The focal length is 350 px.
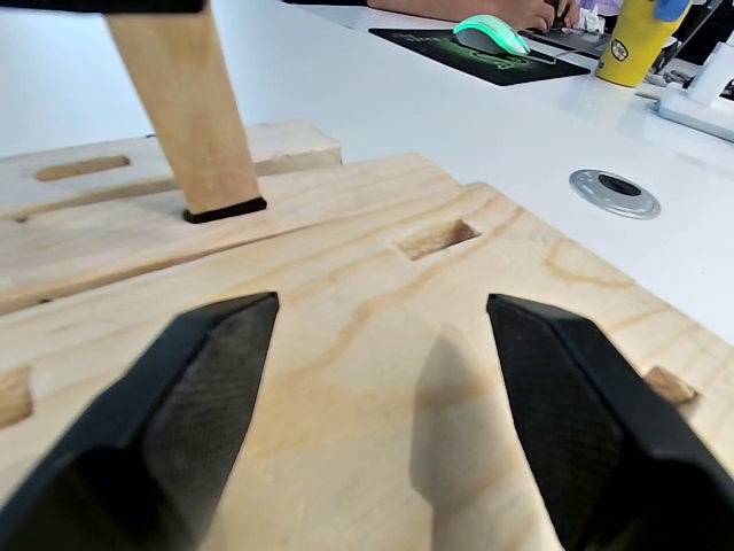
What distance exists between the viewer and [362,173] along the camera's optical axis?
170 millimetres

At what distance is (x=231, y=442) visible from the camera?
0.249 feet

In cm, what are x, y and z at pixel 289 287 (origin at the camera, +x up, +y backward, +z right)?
(0.1, -11.4, -2.7)

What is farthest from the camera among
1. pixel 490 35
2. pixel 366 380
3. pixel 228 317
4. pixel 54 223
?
pixel 490 35

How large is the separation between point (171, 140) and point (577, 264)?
0.148 meters

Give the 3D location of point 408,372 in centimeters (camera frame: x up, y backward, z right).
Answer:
(-2.3, -9.9, 1.0)

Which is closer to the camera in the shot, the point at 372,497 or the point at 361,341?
the point at 372,497

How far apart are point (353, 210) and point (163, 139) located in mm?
71

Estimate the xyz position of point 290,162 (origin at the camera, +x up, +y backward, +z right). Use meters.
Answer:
(0.064, -0.172, -0.040)

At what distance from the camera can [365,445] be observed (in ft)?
0.279

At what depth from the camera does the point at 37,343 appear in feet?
0.303

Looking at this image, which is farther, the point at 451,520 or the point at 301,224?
the point at 301,224

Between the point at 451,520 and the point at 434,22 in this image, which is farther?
the point at 434,22

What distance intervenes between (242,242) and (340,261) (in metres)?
0.036

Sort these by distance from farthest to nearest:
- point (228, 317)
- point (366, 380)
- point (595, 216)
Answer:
point (595, 216), point (366, 380), point (228, 317)

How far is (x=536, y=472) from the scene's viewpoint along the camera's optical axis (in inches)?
2.88

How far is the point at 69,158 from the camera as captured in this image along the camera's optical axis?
15.0 centimetres

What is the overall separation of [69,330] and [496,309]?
0.389 feet

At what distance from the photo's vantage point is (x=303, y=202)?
14.8cm

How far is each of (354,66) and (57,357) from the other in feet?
1.183

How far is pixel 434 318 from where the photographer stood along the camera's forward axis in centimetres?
11.2

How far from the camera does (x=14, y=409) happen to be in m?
0.082

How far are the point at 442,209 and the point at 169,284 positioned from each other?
11.0 cm
